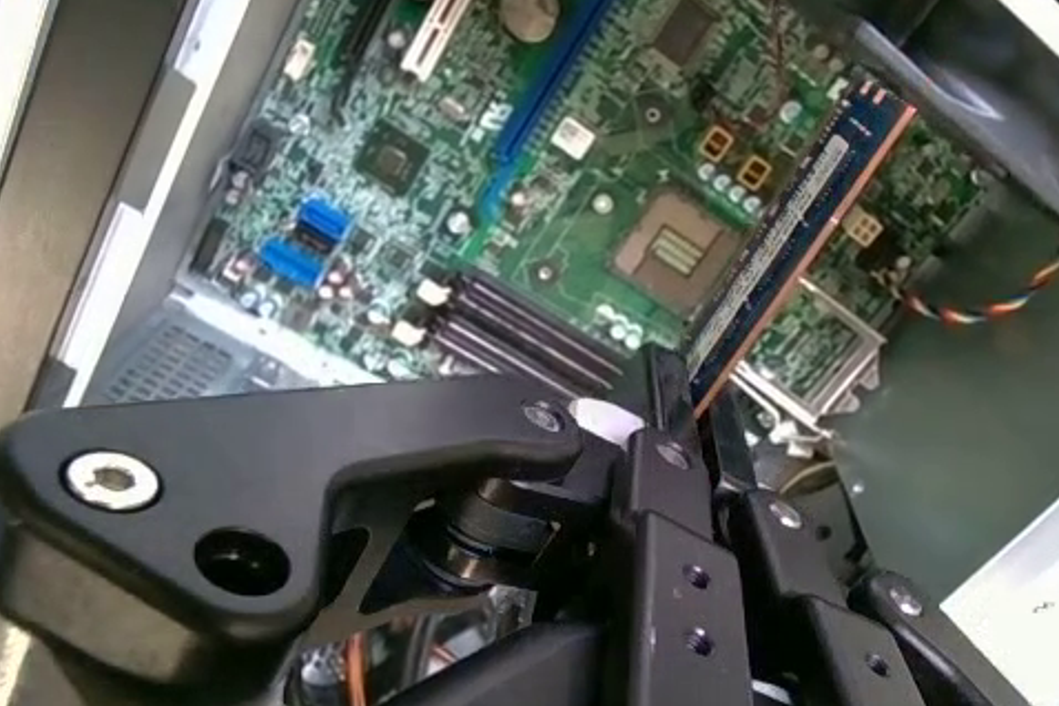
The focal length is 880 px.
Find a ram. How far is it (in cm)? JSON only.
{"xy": [805, 240], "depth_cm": 13.3}
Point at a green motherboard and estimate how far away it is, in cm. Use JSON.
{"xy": [441, 151], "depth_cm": 32.8}
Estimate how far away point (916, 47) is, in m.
0.189
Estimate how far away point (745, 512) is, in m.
0.120
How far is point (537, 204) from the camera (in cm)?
34.0
